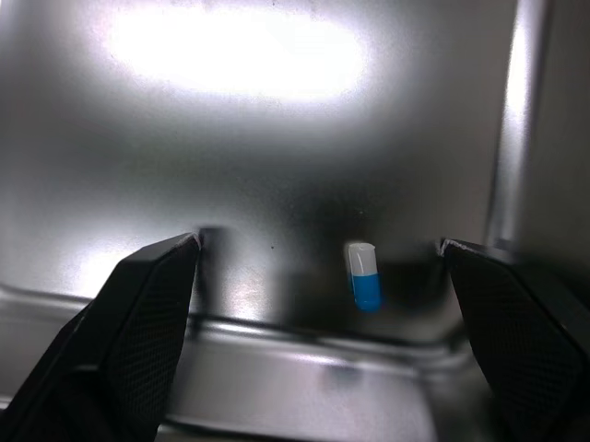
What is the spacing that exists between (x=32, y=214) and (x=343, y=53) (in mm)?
99

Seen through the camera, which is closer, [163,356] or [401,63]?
[163,356]

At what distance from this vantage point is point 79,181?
0.102 metres

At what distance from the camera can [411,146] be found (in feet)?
0.322

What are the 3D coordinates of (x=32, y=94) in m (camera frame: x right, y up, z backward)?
(-0.073, 0.036, -0.098)

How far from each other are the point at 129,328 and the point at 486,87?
0.104 meters

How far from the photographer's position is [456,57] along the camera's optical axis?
0.315 feet

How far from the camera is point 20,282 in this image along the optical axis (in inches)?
4.11

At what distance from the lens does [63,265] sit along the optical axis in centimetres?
10.4

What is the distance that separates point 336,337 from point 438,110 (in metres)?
0.070

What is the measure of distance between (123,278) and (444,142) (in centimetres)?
8.6

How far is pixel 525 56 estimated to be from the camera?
9.7 centimetres

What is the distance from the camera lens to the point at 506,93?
0.319 ft

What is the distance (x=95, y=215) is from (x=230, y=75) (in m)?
0.055

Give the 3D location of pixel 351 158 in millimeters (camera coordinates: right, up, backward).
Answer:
(15, 18, -100)

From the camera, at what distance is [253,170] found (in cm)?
10.1

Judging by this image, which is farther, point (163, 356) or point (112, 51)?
point (112, 51)

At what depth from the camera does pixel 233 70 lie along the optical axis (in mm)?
97

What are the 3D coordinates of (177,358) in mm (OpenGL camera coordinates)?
(-27, -30, -80)

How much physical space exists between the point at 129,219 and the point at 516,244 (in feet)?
0.360
